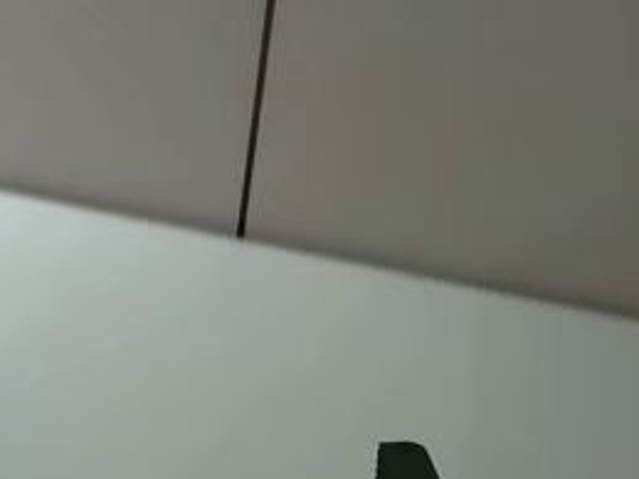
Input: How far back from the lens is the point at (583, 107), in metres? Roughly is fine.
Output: Roughly 0.50 metres.
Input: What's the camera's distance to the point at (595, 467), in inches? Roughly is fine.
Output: Roughly 18 inches.
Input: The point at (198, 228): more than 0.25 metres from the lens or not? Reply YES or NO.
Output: YES.
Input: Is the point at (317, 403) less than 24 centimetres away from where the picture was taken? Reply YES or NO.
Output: NO.
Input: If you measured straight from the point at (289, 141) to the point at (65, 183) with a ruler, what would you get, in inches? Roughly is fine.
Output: Roughly 5 inches.
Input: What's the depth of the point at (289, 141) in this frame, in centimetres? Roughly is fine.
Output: Roughly 53 centimetres.
